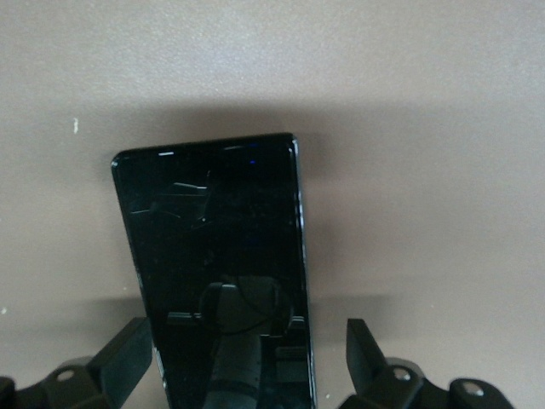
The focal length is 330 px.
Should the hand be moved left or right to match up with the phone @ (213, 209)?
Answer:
Left.
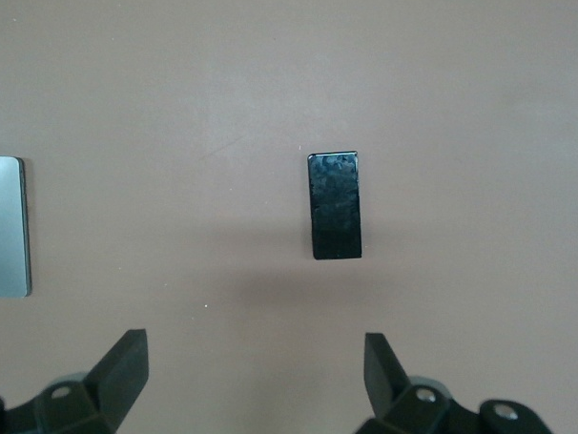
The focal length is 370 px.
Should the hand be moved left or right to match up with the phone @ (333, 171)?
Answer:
Right.
